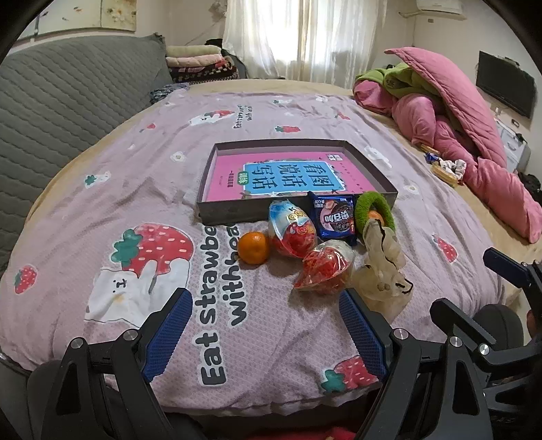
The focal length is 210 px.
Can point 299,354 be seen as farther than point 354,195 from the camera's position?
No

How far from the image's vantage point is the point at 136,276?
21.6cm

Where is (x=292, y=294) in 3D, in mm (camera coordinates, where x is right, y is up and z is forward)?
(22, -77, 210)

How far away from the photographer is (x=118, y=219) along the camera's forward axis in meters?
0.283

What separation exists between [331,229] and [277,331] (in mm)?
136

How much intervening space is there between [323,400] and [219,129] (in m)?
0.636

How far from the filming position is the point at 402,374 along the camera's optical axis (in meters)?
0.046

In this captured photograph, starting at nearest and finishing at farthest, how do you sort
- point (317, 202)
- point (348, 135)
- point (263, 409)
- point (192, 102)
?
point (263, 409) → point (317, 202) → point (348, 135) → point (192, 102)

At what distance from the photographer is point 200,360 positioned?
6.25 inches

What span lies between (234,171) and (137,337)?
357mm

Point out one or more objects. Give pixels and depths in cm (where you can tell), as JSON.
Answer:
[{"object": "grey headboard", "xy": [65, 94]}, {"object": "lilac strawberry-print blanket", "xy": [99, 190], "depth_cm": 33.8}, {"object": "green scrunchie", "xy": [377, 207], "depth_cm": 27.5}, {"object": "grey tray-like box", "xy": [233, 209], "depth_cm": 27.7}, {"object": "dark cookie packet", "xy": [334, 217], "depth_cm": 25.8}, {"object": "pink book", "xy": [291, 176], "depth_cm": 37.2}]

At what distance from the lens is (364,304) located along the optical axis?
91 millimetres

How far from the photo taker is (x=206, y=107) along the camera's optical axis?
2.403 ft

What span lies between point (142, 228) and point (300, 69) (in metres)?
2.922

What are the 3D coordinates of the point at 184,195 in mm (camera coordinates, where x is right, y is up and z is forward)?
(-145, 43, 335)

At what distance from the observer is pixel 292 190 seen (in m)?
0.338

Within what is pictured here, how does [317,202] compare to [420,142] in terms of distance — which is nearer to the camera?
[317,202]

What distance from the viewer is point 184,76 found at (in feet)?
4.913
